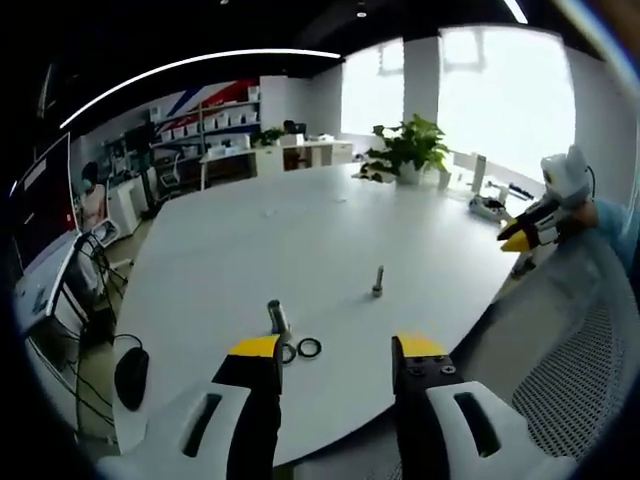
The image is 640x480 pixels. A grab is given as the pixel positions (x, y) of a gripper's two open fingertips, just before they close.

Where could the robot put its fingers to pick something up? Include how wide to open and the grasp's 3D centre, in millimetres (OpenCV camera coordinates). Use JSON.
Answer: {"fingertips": [[364, 281], [392, 282]], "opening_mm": 49, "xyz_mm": [75, 64, 349]}

